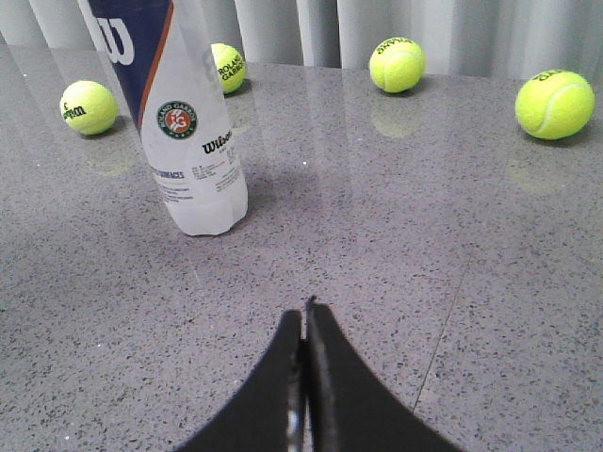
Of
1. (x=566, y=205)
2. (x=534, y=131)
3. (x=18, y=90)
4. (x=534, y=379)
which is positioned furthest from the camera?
(x=18, y=90)

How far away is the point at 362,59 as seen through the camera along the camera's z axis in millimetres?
668

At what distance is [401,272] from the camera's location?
0.33 m

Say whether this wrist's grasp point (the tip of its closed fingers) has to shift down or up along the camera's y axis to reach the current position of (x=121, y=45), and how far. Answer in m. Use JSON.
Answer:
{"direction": "up", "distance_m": 0.136}

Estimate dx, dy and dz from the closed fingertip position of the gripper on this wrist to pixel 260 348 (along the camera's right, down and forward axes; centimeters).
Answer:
(-2.9, 5.2, 17.4)

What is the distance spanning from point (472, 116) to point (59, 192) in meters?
0.45

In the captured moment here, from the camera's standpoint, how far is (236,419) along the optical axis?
70 millimetres

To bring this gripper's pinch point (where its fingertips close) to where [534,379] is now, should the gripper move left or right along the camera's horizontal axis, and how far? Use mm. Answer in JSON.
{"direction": "right", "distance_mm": 123}

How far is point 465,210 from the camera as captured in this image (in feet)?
1.23

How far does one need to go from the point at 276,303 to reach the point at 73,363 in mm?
137

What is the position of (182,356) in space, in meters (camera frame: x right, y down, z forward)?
(-0.078, 0.089, 0.295)

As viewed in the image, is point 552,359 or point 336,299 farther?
point 336,299

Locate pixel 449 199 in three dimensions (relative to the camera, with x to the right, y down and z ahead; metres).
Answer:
(0.122, -0.015, 0.390)

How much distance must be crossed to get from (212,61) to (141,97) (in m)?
0.05

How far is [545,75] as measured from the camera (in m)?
0.41

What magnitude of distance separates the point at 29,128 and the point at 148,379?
52.9cm

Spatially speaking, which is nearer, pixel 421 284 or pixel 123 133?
pixel 421 284

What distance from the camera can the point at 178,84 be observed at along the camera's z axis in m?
0.30

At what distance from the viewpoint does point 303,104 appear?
59.5 cm

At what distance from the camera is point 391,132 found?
499mm

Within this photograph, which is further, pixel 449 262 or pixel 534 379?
pixel 449 262

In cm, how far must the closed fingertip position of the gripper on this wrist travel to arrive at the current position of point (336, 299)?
20.2

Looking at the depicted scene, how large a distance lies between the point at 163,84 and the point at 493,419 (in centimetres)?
27.3

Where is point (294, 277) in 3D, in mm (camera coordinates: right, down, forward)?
(-8, 45, 339)

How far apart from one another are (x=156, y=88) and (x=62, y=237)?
20.4 cm

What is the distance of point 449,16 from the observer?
0.55m

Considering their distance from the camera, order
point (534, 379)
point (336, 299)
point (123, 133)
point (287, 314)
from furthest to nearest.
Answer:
1. point (123, 133)
2. point (336, 299)
3. point (534, 379)
4. point (287, 314)
